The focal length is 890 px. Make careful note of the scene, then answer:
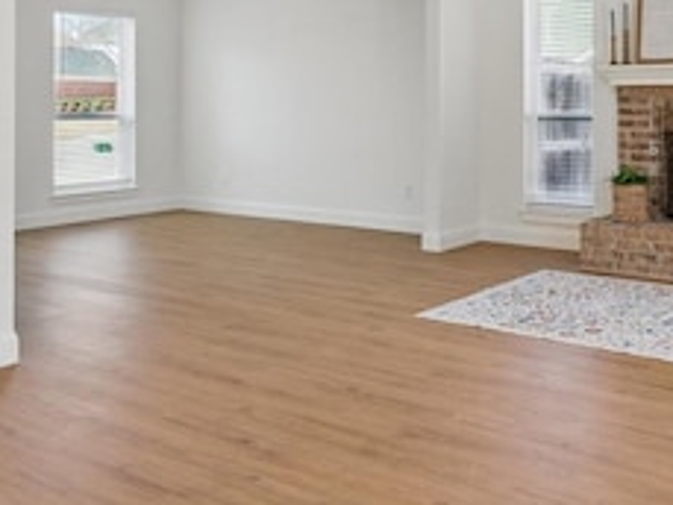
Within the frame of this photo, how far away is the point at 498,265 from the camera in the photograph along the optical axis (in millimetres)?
6475

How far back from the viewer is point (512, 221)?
743 cm

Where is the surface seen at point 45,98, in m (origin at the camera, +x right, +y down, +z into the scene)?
(-2.78, -1.52, 8.79)

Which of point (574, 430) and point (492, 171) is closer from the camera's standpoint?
point (574, 430)

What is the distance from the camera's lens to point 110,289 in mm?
5985

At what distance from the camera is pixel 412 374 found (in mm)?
4076

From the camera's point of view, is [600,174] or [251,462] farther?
[600,174]

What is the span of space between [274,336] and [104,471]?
5.57ft

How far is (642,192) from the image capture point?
6.08 meters

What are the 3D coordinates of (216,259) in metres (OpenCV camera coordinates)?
(-0.89, 0.02, 6.99)

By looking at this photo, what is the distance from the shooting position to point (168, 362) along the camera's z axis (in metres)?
4.35

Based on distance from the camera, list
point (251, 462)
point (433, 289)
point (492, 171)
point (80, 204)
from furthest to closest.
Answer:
point (80, 204) → point (492, 171) → point (433, 289) → point (251, 462)

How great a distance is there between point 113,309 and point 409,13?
4.08m

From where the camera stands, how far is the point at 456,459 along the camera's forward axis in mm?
3150

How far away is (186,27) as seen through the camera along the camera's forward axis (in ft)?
32.2

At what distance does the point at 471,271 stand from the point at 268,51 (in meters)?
3.93

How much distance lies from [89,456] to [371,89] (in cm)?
565

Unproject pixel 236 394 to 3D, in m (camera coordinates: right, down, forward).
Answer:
(-0.39, 0.56, 3.87)

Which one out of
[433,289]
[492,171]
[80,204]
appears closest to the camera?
[433,289]

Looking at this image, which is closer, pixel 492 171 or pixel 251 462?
pixel 251 462

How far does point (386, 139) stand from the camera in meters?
8.29

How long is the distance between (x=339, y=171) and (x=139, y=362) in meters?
4.63

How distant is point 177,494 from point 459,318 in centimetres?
239
